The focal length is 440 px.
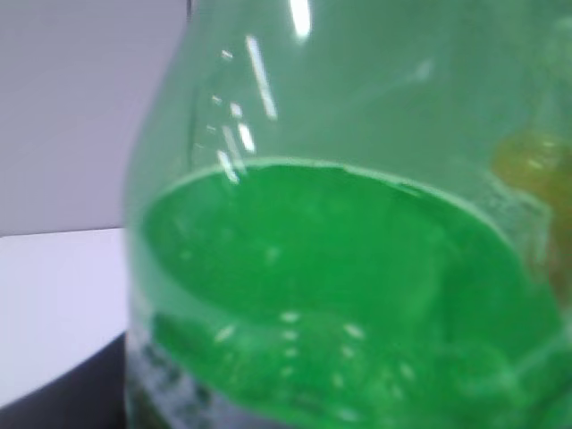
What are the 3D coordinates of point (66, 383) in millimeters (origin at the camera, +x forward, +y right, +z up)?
(73, -37, -30)

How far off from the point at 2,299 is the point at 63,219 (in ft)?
0.338

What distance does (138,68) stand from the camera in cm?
29.8

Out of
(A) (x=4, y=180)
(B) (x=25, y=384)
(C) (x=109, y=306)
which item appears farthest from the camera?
(A) (x=4, y=180)

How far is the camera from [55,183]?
32.6cm

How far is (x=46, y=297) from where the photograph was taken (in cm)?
24.4

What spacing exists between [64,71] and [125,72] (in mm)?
37

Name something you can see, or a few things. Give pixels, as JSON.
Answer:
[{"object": "green bottle", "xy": [340, 269]}]

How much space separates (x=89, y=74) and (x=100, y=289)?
0.460 feet

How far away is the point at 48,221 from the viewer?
32.6 centimetres

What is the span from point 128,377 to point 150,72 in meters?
0.265

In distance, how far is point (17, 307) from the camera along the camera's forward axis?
0.235 metres

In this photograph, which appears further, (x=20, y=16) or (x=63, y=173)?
(x=63, y=173)

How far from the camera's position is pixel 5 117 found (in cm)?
29.1

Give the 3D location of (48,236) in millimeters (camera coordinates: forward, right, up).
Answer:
(289, -157, -22)

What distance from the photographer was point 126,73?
0.976 ft

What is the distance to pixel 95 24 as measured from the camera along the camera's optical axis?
0.274 metres
